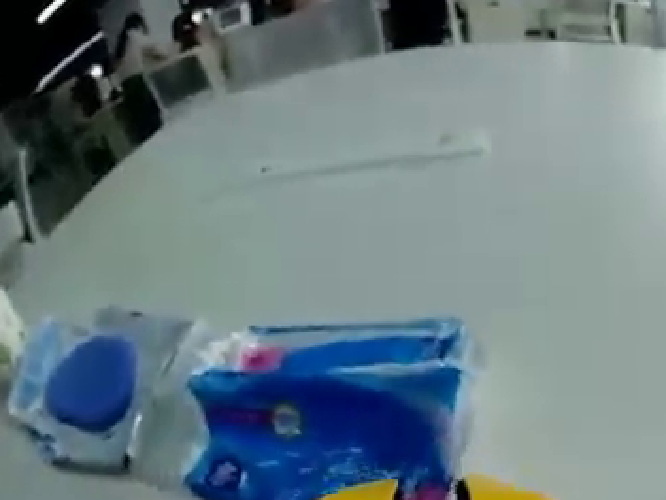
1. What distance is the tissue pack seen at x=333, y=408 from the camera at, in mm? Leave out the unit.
163
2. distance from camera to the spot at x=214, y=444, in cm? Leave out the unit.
17.6
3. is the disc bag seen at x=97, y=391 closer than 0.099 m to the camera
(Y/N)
N.
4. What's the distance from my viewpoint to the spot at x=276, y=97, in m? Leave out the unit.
0.752
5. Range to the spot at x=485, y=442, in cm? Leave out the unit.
14.4
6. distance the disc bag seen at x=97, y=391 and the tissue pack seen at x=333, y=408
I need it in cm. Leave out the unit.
18.3
